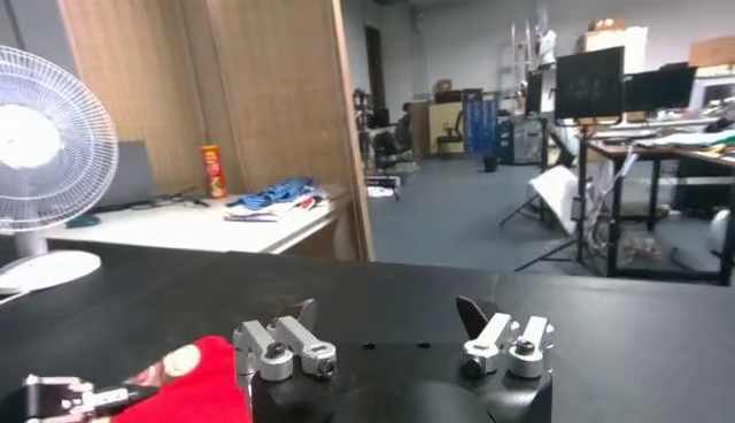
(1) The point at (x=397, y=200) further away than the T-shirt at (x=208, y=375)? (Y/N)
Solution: Y
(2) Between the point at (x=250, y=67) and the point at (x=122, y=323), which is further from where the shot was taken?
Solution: point at (x=250, y=67)
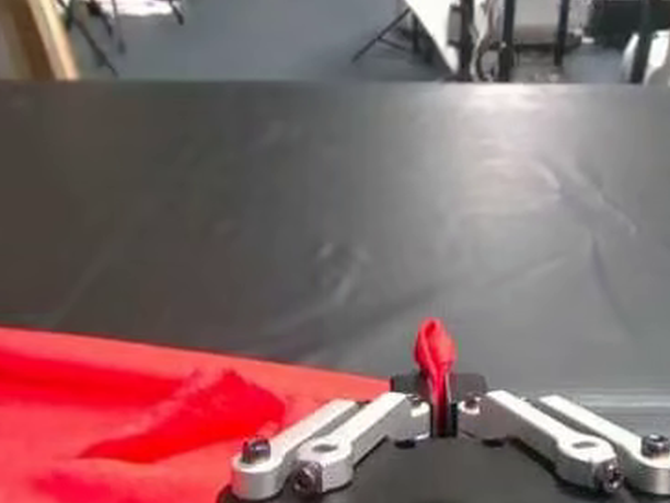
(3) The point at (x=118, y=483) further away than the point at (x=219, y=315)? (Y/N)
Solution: N
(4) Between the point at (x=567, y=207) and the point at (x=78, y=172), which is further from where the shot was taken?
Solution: point at (x=78, y=172)
